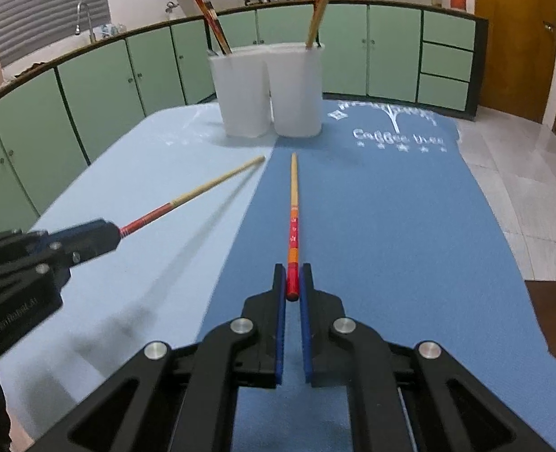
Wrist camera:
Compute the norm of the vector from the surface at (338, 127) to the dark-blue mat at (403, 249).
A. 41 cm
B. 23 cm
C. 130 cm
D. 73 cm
B.
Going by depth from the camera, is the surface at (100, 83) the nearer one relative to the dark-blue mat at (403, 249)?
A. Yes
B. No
B.
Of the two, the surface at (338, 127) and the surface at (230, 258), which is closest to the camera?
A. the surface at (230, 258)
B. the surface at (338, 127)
A.
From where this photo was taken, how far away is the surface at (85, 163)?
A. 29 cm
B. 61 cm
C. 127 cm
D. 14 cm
C.
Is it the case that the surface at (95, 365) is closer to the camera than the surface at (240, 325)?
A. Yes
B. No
B.
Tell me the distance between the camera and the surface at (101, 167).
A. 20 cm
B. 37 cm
B.
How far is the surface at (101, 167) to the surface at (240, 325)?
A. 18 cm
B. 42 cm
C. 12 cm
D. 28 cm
B.
